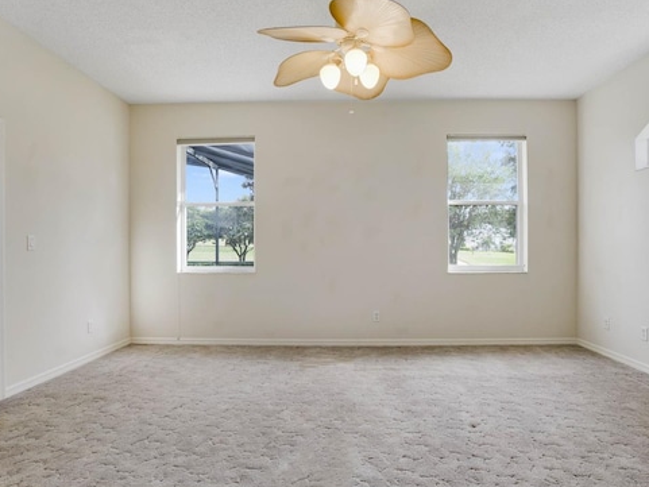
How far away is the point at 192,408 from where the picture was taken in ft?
9.15

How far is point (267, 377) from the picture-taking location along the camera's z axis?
11.4 ft

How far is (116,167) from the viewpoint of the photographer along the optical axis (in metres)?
4.49

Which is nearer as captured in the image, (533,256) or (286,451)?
(286,451)

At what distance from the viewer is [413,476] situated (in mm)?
1896

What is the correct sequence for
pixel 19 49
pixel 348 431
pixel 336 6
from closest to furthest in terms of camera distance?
pixel 336 6
pixel 348 431
pixel 19 49

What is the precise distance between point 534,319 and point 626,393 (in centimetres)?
152

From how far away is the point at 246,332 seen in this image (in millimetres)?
4595

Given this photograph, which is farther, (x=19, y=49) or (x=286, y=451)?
(x=19, y=49)

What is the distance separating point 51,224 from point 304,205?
2.37m

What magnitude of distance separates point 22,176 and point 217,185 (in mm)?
1931

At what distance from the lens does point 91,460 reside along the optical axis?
2.10 m

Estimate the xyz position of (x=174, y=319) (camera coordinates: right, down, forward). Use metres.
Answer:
(-1.72, 0.87, 4.67)

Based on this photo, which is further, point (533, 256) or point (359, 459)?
point (533, 256)

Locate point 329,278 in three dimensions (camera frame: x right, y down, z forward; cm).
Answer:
(7, 40, 454)

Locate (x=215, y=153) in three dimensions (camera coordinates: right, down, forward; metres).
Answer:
(-1.29, -1.07, 4.80)

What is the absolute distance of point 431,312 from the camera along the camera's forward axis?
4.48m

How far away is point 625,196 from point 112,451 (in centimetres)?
453

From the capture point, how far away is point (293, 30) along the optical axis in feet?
7.05

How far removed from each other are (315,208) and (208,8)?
224 centimetres

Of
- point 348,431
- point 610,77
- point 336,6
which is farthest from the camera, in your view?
point 610,77

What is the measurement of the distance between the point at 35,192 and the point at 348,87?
267cm

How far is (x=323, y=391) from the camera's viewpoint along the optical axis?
3.08 metres
